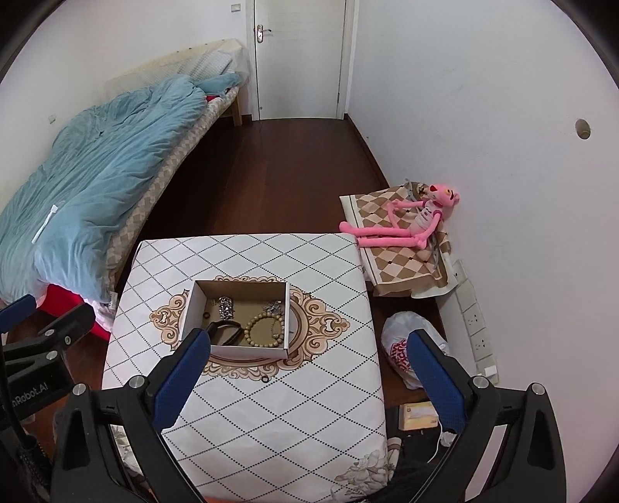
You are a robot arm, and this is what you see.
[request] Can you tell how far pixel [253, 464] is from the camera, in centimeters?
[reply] 28.0 cm.
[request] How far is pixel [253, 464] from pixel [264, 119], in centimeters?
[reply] 262.0 cm.
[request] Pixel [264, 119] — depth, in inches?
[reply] 83.7 in.
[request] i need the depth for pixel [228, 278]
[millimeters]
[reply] 493 mm.
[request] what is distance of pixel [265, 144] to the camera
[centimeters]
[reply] 176.7 cm.
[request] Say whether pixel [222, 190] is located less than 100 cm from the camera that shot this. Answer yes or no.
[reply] No.
